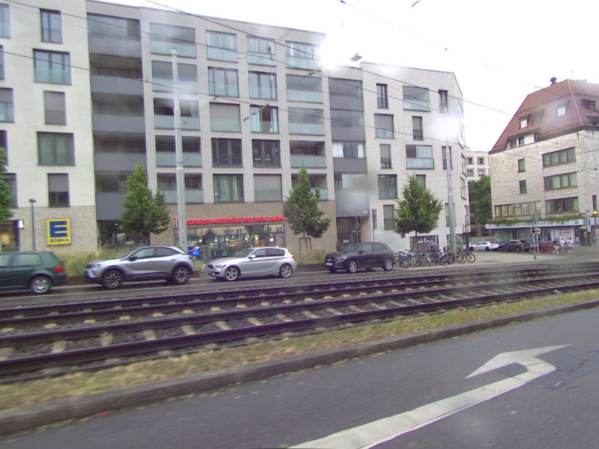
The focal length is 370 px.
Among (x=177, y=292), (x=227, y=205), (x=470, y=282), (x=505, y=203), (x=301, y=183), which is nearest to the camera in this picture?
(x=177, y=292)

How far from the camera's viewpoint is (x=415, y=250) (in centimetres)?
2550

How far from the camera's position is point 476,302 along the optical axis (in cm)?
742

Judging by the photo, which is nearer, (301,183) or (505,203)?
(301,183)

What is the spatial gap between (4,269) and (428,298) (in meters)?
13.1

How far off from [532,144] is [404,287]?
54.2m

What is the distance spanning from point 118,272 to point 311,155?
22.5 m

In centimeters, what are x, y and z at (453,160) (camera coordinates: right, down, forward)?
(1626, -651, 3932)

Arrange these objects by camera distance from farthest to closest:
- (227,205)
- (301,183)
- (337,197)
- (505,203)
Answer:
(505,203)
(337,197)
(227,205)
(301,183)

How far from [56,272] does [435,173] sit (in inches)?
1370

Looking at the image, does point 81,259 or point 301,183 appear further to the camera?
point 301,183

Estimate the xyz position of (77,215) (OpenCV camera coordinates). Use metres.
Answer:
(-16.17, -0.61, 26.51)

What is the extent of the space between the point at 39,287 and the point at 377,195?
2900 cm

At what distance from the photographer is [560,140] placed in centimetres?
5019

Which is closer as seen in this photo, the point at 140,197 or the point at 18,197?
the point at 140,197

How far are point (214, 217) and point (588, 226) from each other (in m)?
49.0

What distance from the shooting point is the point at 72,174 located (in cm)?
2649

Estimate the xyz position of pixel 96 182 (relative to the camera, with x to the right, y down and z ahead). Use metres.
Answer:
(-16.02, -3.22, 28.69)

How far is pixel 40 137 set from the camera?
26.2 meters

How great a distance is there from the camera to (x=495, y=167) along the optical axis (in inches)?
2354

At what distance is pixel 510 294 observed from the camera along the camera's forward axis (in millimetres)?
9685

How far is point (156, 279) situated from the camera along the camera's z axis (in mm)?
15415

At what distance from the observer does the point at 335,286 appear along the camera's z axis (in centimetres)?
1074
